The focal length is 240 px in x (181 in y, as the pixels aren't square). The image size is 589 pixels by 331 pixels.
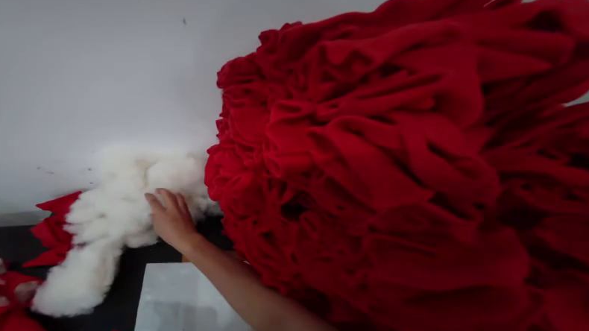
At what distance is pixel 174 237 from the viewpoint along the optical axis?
1.049ft

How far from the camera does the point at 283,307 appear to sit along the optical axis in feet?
0.835

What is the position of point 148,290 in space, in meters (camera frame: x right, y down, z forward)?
(-0.281, 0.358, 0.400)

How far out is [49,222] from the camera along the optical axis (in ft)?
1.296

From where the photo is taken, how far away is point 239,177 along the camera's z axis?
0.972 feet

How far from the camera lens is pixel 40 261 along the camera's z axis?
1.200 ft

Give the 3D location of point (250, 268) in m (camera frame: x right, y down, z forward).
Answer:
(-0.047, 0.170, 0.288)

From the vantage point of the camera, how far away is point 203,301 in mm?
408

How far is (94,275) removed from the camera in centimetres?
33.3

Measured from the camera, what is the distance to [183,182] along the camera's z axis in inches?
17.80

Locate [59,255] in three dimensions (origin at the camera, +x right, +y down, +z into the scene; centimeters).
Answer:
(-52.4, 28.4, 37.1)

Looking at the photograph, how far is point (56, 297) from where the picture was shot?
293 millimetres
